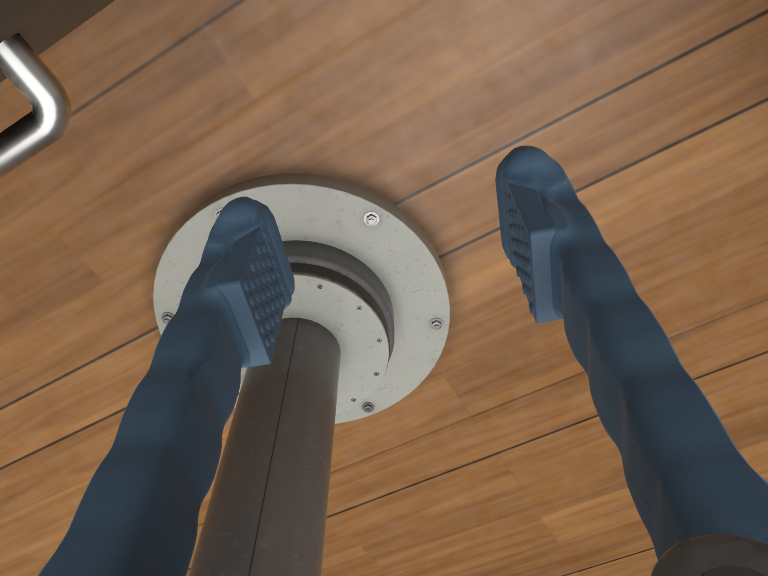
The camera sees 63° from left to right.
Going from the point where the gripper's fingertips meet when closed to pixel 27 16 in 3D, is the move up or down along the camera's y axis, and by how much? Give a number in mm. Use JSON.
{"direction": "up", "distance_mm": 88}

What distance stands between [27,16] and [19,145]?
65 mm

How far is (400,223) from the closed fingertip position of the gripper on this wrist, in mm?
868

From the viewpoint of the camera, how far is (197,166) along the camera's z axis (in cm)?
103.3

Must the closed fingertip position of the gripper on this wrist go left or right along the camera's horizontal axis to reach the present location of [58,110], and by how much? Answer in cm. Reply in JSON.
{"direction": "left", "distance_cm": 14.6}

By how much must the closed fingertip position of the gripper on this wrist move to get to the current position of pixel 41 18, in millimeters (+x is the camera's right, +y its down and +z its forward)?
(-151, -100, 96)

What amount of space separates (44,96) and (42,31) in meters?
0.070

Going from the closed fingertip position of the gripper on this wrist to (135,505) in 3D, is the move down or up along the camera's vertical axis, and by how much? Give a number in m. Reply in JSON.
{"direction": "down", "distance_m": 0.050}

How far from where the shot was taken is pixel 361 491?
1.479 metres

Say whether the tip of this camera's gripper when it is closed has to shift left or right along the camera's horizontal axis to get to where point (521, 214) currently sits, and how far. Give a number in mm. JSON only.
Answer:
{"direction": "right", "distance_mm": 30}

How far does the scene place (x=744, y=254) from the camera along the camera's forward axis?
44.30 inches

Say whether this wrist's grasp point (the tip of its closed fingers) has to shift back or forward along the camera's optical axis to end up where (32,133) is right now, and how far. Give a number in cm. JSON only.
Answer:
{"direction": "forward", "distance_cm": 10.6}

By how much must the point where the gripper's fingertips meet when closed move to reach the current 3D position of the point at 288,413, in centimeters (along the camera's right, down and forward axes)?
(-13.1, 18.7, 67.2)

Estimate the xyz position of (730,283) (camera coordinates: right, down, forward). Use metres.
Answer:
(0.641, -0.008, 1.159)

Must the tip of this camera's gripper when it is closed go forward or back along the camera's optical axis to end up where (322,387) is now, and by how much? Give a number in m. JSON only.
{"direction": "forward", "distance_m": 0.751}

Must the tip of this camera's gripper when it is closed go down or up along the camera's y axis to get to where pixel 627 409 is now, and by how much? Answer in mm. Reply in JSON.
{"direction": "down", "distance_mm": 35}

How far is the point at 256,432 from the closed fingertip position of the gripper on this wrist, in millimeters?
695

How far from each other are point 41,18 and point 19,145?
0.056 meters

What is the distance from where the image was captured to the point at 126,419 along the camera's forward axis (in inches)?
4.40

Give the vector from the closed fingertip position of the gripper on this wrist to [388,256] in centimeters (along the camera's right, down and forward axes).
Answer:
(0.6, -3.7, 89.8)
